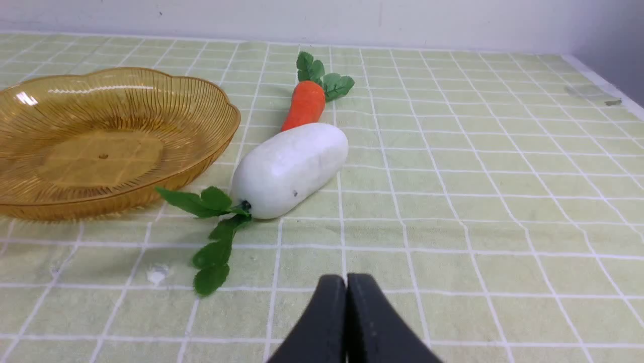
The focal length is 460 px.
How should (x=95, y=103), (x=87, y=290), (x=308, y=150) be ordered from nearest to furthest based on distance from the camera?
1. (x=87, y=290)
2. (x=308, y=150)
3. (x=95, y=103)

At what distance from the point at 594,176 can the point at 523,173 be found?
7.1 centimetres

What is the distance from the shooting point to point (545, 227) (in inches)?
15.10

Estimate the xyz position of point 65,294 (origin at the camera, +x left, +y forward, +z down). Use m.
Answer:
(0.171, 0.295, 0.067)

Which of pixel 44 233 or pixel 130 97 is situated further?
pixel 130 97

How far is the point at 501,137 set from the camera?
0.512m

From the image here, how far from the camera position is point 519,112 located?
0.565 m

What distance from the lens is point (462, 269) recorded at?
336 millimetres

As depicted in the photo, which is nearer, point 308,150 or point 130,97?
point 308,150

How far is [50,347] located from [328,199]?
8.79 inches

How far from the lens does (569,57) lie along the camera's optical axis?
75.1 cm

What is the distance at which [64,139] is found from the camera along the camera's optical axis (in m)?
0.447

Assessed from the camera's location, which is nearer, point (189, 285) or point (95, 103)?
point (189, 285)

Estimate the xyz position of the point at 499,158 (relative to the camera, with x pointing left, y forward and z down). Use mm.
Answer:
(-173, 473, -32)

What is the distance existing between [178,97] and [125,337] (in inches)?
11.40

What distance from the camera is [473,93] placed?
0.609 metres

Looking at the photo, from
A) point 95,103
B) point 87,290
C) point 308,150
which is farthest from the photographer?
point 95,103

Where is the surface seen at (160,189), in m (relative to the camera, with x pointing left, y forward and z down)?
(0.127, 0.340, 0.000)

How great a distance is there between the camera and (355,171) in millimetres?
437

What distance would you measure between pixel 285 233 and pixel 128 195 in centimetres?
11.8

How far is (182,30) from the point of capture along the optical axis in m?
0.716

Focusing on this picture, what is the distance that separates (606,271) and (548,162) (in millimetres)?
158

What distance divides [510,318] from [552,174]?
20.7 centimetres
